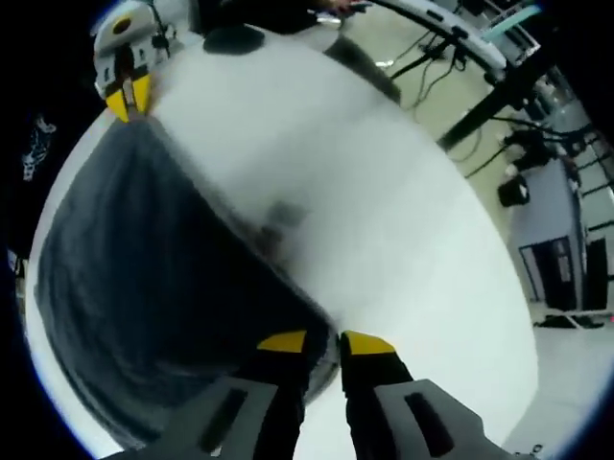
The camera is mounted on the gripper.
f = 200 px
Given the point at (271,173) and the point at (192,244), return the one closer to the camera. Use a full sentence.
Between the point at (271,173) and the point at (192,244), the one more in the foreground is the point at (192,244).
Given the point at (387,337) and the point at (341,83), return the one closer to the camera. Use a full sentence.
Between the point at (387,337) and the point at (341,83), the one more in the foreground is the point at (387,337).
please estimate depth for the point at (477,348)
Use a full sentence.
The point at (477,348) sits 15.3 cm from the camera.
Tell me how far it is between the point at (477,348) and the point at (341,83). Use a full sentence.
Measured point to point, the point at (477,348) and the point at (341,83) are 33.2 cm apart.
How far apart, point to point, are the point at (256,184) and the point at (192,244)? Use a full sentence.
Going straight from the point at (256,184) to the point at (192,244) covers 6.1 cm.
